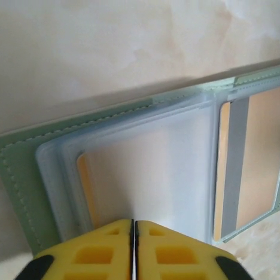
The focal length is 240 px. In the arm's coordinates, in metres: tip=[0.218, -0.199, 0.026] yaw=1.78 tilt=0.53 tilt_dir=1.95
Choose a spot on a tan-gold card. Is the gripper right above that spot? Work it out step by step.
Tan-gold card: at (262, 149)
Going straight down, the gripper lands at: (125, 219)
Offset right in the picture ≈ 0.087 m
Offset up in the picture ≈ 0.015 m
Picture right, in the arm's axes = (cos(yaw), sin(yaw)) = (cos(1.78), sin(1.78)) = (-0.208, 0.978)
Picture up, in the arm's axes = (-sin(yaw), cos(yaw)) = (-0.978, -0.208)
Move = offset right * picture right + offset up * picture up = 0.087 * (-0.208, 0.978) + 0.015 * (-0.978, -0.208) = (-0.033, 0.082) m
Goal = tip + move = (0.218, -0.199) + (-0.033, 0.082) = (0.185, -0.117) m
Distance to move = sqrt((-0.033)^2 + 0.082^2) = 0.088 m
Lined up (within 0.02 m)? 0.088 >= 0.02, so no
